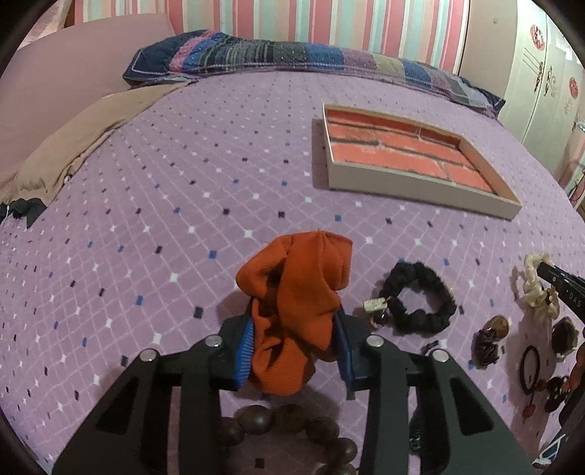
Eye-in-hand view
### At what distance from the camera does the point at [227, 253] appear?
~18.1 centimeters.

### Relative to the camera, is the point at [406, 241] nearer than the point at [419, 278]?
No.

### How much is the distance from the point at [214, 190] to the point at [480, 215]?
~35.5 centimeters.

